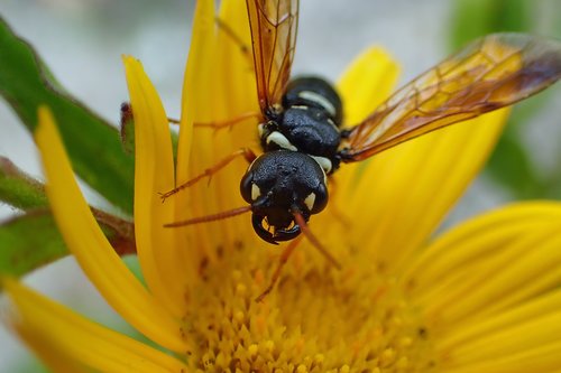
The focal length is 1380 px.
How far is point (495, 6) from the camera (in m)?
0.084
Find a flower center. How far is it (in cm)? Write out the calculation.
Location: (302, 317)
Opposite edges: (190, 308), (430, 333)
Apparent size = √((430 - 190)² + (333 - 308)²) = 241 px
Real size ≈ 1.2 cm
Distance from the camera = focal length · real size / apparent size = 1380 · 1.2 / 241 = 6.9 cm
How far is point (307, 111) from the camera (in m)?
0.068
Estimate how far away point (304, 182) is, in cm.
6.0
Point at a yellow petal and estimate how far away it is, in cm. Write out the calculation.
Location: (148, 189)
Opposite edges: (135, 59), (177, 317)
Apparent size = √((177 - 135)² + (317 - 59)²) = 261 px
Real size ≈ 1.1 cm
Distance from the camera = focal length · real size / apparent size = 1380 · 1.1 / 261 = 5.8 cm
